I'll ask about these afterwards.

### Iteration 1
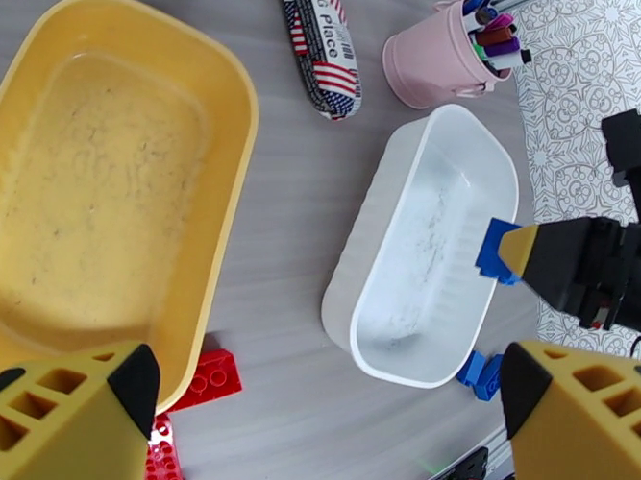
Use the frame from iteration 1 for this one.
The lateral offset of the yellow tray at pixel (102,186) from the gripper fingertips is 15 cm left.

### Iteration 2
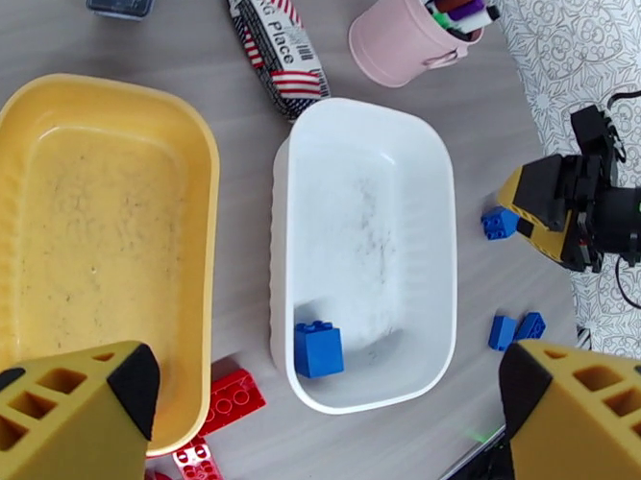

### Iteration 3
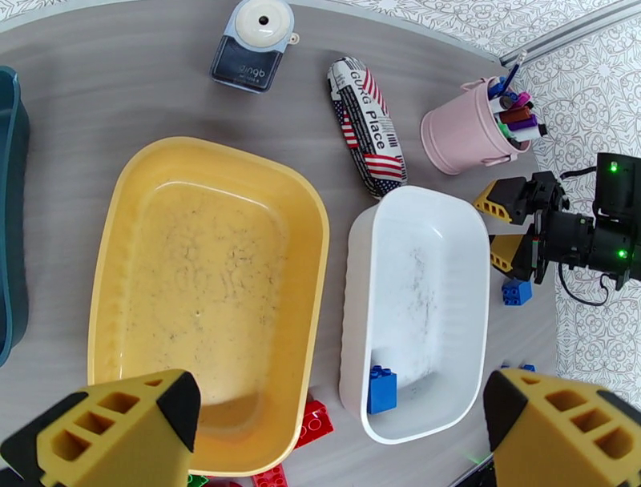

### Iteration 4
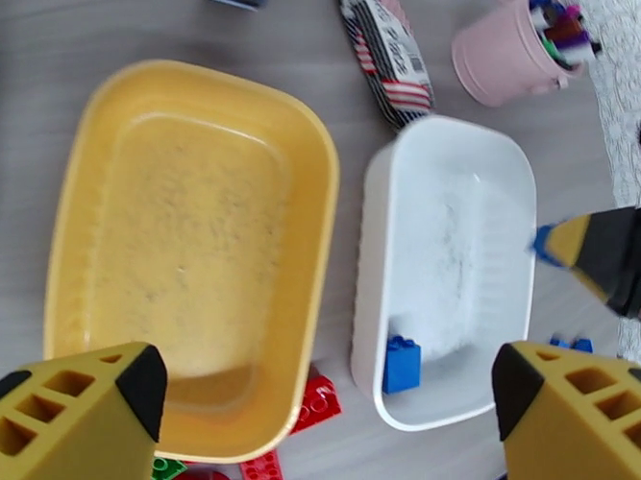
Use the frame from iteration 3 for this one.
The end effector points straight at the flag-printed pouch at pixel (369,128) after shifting 4 cm right and 3 cm up.
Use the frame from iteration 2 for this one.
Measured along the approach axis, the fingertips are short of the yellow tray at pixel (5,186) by 14 cm.
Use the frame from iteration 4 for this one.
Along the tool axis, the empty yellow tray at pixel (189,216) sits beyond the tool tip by 18 cm.
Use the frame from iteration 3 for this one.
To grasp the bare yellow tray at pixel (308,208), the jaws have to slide left.
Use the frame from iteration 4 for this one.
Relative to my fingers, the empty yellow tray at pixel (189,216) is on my left.
